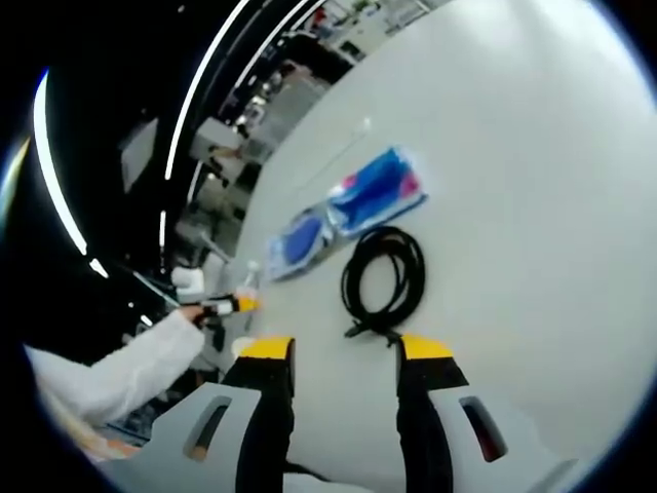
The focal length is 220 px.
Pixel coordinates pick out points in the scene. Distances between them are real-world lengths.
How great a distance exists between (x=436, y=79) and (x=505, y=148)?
223mm

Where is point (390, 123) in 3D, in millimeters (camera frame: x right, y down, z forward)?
(86, -201, 331)

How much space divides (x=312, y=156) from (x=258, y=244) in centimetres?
30.4

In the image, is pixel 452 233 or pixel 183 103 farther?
pixel 183 103

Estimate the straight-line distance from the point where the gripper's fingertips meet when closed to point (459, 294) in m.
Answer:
0.094

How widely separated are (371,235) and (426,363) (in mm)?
202

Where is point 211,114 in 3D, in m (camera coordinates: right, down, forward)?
(-2.658, -2.594, 3.359)

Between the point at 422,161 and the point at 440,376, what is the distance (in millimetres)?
244

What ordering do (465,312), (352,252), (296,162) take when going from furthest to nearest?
(296,162), (352,252), (465,312)

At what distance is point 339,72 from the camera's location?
2.169 m

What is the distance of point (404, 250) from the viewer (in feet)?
0.688

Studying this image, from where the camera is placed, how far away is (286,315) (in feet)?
1.144

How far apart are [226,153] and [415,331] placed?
3619mm

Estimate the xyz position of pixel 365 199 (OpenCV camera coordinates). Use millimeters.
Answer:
(33, -53, 280)

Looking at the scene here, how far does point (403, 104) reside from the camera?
1.062 ft

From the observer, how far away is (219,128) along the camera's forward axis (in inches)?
136.21

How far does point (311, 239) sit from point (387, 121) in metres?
0.249

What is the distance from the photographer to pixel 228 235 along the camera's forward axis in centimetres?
441.7

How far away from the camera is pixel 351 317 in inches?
9.47

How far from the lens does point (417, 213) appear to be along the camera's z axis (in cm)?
22.7

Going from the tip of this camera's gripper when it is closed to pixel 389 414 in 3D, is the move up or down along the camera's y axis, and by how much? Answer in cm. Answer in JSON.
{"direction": "down", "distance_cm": 10.8}

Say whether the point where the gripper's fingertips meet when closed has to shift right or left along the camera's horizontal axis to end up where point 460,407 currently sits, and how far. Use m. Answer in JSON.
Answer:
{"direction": "right", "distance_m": 0.027}

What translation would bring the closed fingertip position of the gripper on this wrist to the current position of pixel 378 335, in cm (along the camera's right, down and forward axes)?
(2.7, 4.1, 7.6)

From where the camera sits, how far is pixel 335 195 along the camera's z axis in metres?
0.313

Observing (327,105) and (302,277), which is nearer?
(302,277)

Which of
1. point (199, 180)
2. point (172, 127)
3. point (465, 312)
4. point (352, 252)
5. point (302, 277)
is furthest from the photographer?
point (199, 180)
